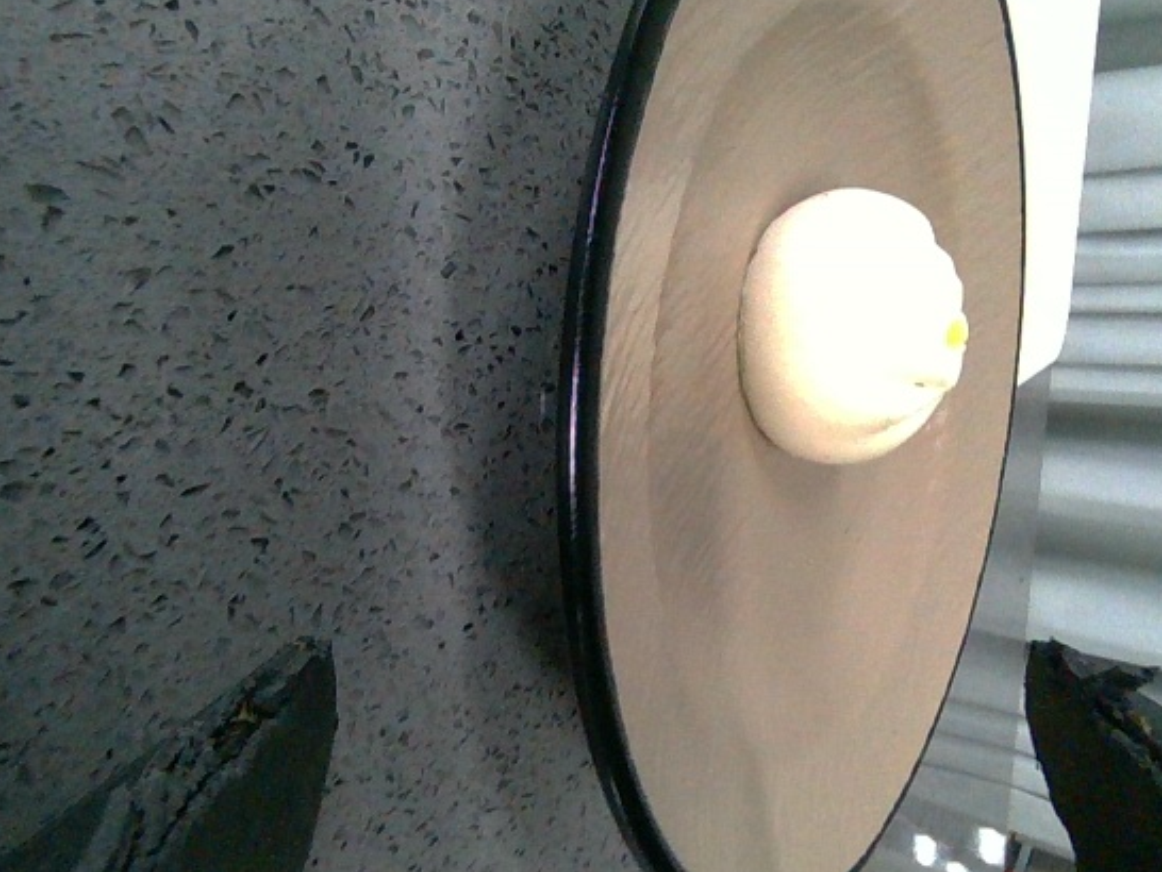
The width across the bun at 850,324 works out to 4.4 centimeters.
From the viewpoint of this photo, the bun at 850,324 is 16.0 centimeters away.
